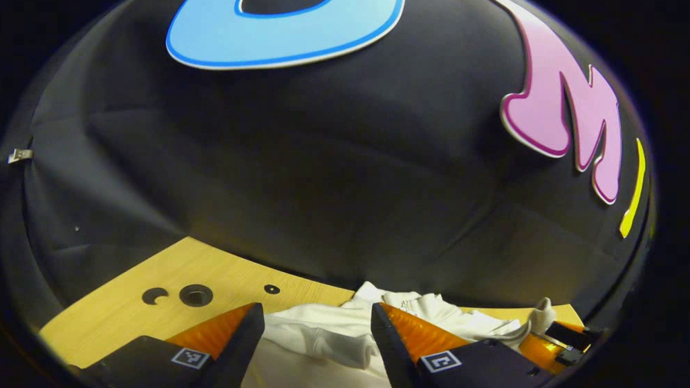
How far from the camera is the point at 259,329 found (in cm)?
10.8

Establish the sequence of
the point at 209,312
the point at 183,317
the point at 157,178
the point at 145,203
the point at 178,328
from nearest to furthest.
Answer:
the point at 178,328
the point at 183,317
the point at 209,312
the point at 157,178
the point at 145,203

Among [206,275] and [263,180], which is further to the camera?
[206,275]

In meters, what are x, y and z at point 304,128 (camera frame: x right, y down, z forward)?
(-0.036, -0.070, 0.196)

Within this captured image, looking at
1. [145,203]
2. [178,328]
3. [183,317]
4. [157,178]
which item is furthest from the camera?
[145,203]

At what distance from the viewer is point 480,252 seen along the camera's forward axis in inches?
9.49

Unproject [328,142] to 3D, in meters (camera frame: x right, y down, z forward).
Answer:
(-0.015, -0.054, 0.200)

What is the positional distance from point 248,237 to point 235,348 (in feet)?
0.821

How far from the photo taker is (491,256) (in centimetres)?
24.2

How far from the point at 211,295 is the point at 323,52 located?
36.8 centimetres

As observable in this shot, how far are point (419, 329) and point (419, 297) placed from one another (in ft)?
0.931

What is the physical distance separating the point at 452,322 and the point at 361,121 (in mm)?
361

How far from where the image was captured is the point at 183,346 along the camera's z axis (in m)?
0.053

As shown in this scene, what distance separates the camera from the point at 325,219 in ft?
0.813

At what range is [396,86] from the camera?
0.543 feet

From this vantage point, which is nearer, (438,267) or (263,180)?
(263,180)

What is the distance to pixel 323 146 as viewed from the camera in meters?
0.202

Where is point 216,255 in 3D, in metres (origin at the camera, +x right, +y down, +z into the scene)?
(-0.232, 0.125, 0.339)

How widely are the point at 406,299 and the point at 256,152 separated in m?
0.341

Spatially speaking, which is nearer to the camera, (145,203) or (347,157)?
(347,157)

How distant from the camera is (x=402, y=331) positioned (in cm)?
9.3

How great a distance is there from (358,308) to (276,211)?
20.7cm

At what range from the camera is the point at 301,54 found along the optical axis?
0.156 metres
